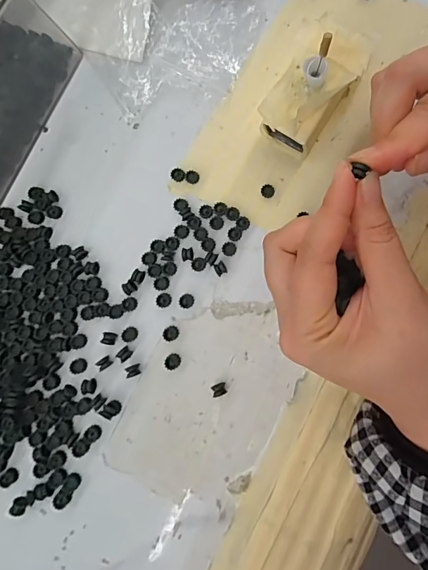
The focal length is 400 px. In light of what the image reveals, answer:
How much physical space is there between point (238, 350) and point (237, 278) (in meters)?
0.043

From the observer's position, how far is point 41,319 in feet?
0.940

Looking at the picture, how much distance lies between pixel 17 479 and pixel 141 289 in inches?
4.92

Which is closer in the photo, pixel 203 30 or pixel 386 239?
pixel 386 239

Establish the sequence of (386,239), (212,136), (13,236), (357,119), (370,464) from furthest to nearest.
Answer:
(13,236) → (212,136) → (357,119) → (370,464) → (386,239)

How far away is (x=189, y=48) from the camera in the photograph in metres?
0.248

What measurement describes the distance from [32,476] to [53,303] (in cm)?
9.6

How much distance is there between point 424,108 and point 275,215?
12.1 centimetres

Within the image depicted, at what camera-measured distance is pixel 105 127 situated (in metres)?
0.276

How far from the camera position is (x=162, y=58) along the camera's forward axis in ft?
0.813

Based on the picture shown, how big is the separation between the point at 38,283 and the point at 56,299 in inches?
0.64

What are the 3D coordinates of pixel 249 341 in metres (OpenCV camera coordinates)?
(0.025, 0.029, 0.264)

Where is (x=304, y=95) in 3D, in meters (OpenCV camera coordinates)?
(0.053, -0.115, 0.213)

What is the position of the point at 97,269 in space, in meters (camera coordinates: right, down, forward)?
(-0.071, -0.017, 0.279)

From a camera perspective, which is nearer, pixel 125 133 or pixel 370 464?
pixel 370 464

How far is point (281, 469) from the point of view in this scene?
0.260m

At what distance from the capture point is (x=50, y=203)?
11.16 inches

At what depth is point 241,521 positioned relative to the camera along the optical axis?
269mm

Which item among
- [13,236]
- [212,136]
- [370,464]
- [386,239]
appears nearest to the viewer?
[386,239]

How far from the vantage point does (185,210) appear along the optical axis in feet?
0.863

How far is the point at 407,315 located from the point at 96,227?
201 mm

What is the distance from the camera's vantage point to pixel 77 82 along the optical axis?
0.279m

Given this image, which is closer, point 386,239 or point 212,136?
point 386,239
